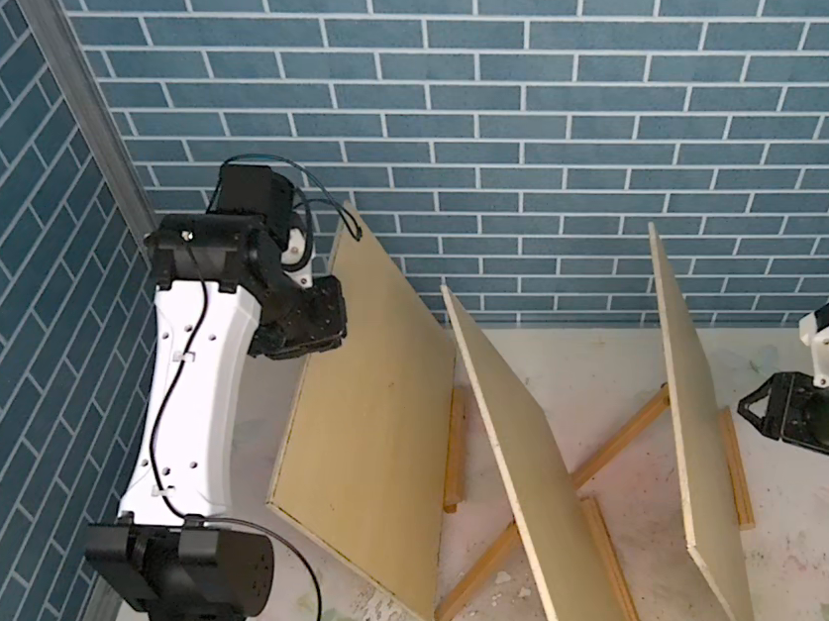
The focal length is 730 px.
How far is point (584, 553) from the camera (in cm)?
91.0
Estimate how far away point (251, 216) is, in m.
0.616
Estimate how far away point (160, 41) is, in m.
0.901
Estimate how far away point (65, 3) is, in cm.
86.4
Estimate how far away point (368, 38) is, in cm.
90.0
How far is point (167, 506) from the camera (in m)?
0.497
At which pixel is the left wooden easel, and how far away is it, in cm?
(455, 482), 96.7 cm
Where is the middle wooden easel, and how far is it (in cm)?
(459, 486), 96.3 cm
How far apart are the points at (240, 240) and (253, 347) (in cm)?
19.9
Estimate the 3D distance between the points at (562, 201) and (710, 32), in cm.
29.6
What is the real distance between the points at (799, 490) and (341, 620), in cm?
64.9
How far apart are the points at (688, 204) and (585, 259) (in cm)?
17.9
